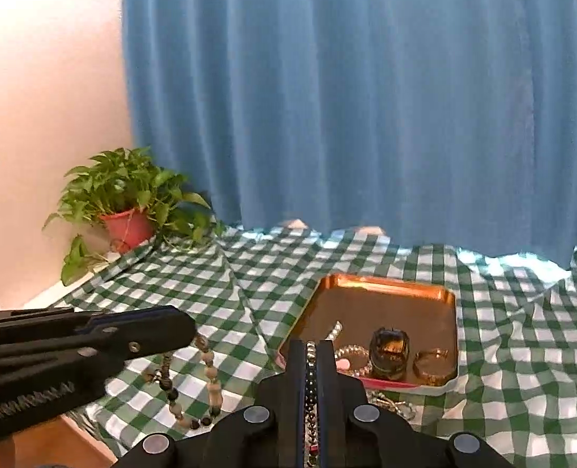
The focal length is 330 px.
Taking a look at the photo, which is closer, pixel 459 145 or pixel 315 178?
pixel 459 145

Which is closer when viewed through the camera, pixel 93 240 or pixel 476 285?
pixel 476 285

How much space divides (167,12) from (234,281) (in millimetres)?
795

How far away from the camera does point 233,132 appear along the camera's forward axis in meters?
0.83

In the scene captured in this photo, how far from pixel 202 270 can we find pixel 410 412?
0.55m

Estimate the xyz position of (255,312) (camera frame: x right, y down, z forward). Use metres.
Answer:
(-0.058, 0.136, 0.554)

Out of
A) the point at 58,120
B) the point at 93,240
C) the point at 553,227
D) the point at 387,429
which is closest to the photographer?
the point at 387,429

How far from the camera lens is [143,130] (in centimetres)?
94.3

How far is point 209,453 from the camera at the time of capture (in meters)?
0.06

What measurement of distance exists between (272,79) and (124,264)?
1.956ft

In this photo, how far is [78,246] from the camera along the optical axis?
0.78 meters

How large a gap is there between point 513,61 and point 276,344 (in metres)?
0.68

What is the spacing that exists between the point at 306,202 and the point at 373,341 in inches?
19.05

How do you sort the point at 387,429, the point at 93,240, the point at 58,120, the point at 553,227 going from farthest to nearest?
the point at 93,240 → the point at 58,120 → the point at 553,227 → the point at 387,429

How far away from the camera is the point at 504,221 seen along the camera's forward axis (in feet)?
1.89

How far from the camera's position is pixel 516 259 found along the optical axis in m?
0.62

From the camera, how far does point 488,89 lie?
1.645 feet

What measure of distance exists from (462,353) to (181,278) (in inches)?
23.00

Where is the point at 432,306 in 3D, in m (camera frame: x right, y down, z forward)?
(0.252, 0.125, 0.521)

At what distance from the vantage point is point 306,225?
0.86m

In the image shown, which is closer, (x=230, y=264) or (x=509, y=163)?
(x=509, y=163)

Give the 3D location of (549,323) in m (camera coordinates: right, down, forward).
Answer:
(0.451, 0.145, 0.411)

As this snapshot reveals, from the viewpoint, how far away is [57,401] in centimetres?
7.1
